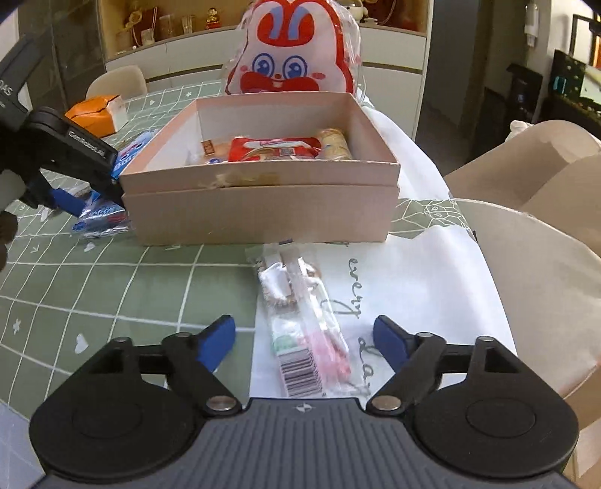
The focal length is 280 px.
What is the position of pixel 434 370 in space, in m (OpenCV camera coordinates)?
(0.038, 0.034, 0.069)

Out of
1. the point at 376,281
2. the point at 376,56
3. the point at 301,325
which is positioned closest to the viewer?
the point at 301,325

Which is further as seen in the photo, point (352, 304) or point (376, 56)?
point (376, 56)

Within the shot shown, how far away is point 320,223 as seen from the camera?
19.8cm

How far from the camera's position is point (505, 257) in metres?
0.215

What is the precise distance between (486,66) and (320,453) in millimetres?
3209

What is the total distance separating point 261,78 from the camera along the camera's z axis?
351 mm

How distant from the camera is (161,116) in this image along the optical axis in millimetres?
472

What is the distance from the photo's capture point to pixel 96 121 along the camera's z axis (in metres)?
0.402

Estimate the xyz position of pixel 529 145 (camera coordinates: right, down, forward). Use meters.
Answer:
(0.445, -0.213, 0.384)

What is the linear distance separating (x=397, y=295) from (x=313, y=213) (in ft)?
0.260

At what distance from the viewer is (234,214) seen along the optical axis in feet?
0.629

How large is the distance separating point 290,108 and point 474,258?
0.267 m

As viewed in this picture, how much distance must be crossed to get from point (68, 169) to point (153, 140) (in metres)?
0.084

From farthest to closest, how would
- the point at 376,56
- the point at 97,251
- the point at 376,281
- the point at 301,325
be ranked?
the point at 376,56
the point at 97,251
the point at 376,281
the point at 301,325

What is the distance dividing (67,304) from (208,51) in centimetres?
137.4

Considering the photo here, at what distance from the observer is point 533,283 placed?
19.1cm

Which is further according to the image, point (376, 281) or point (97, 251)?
point (97, 251)

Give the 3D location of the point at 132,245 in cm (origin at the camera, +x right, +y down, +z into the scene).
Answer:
(-14.7, -0.7, 21.0)

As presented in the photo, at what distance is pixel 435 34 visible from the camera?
2219 mm

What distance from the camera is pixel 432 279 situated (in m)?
0.182

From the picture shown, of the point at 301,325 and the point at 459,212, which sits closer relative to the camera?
the point at 301,325

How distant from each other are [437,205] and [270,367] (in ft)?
0.643
